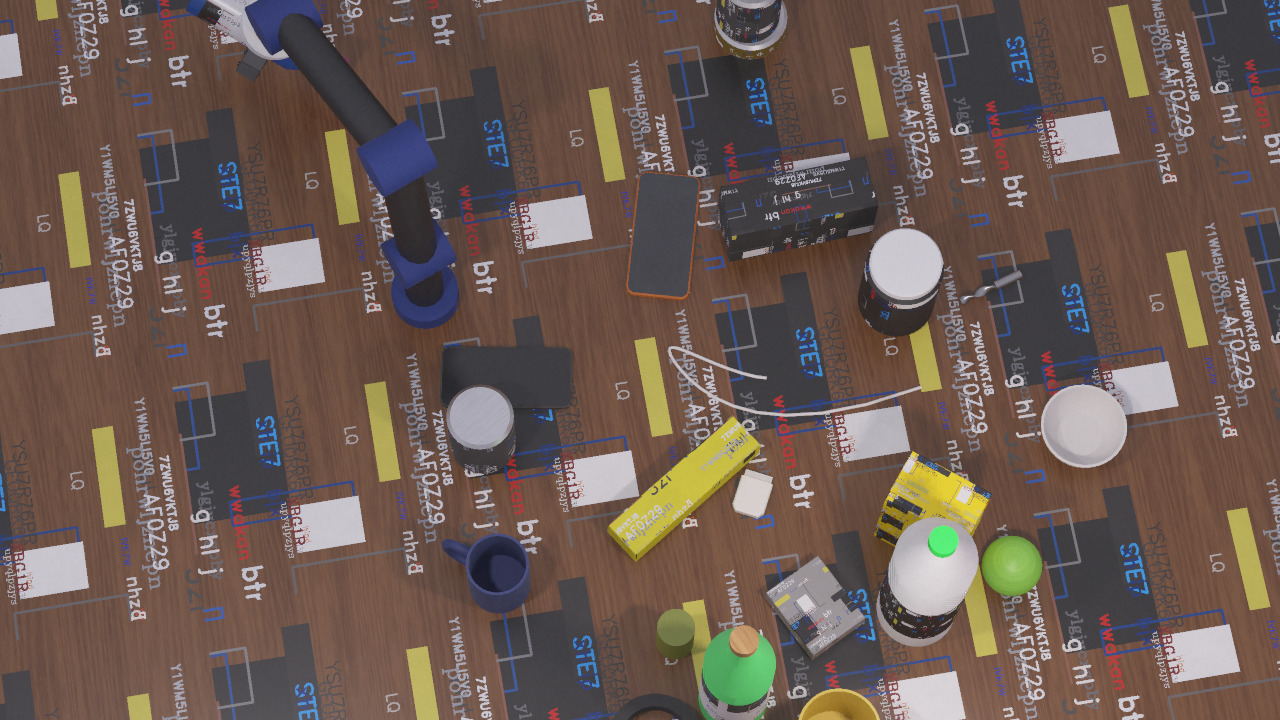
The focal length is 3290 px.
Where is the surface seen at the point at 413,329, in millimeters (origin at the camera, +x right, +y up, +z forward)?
(-258, 35, 3748)

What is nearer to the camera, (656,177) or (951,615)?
(951,615)

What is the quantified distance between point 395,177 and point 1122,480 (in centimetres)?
92.7

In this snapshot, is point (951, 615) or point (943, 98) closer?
point (951, 615)

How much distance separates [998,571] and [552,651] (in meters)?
0.499

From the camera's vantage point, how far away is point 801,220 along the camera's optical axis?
3.696m

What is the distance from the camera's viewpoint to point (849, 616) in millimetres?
3628

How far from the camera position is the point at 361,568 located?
12.026ft

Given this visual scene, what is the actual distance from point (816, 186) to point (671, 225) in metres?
0.182

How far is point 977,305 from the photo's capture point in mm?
3765

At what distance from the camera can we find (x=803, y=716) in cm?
354.2

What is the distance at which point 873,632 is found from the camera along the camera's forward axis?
3651mm

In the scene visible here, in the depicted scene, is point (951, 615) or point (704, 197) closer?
point (951, 615)

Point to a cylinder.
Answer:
[675, 634]

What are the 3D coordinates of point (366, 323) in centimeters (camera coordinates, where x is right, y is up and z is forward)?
(-31.1, 4.2, 375.0)

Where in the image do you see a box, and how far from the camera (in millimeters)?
(683, 488), 3662 millimeters

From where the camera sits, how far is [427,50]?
3850 millimetres

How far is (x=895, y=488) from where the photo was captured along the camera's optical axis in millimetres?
3534

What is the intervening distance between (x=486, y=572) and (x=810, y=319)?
471 millimetres
